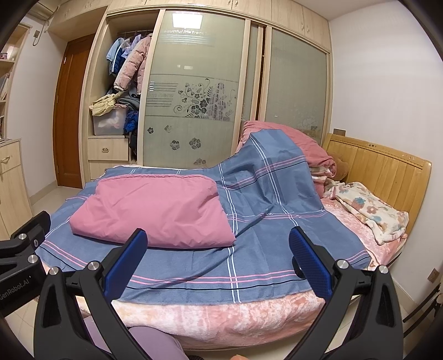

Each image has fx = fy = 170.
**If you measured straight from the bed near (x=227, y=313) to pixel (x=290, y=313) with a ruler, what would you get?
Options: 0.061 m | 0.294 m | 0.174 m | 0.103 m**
0.174 m

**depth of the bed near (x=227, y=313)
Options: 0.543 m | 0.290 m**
0.290 m

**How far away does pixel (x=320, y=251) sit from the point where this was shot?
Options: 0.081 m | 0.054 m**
0.081 m

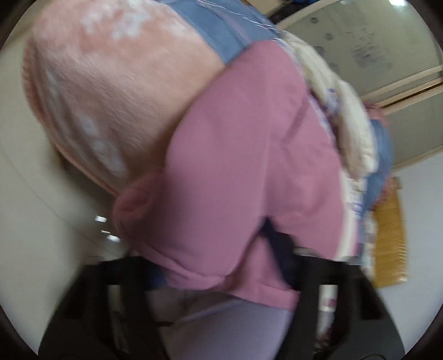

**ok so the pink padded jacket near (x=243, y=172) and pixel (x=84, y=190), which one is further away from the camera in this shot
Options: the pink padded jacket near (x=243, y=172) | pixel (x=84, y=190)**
pixel (x=84, y=190)

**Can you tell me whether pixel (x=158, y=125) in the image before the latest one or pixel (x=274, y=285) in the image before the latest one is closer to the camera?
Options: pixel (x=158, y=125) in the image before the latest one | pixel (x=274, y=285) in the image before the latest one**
pixel (x=274, y=285) in the image before the latest one

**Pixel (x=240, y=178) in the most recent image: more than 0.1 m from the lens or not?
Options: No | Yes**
No

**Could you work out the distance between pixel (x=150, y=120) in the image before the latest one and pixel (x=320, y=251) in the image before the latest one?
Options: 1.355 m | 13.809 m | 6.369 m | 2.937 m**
1.355 m

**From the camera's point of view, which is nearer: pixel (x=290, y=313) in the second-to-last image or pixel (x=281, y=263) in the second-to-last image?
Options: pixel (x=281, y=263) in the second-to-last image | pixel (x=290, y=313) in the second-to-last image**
pixel (x=290, y=313) in the second-to-last image

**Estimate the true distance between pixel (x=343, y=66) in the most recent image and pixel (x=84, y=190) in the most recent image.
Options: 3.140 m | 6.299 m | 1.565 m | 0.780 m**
1.565 m

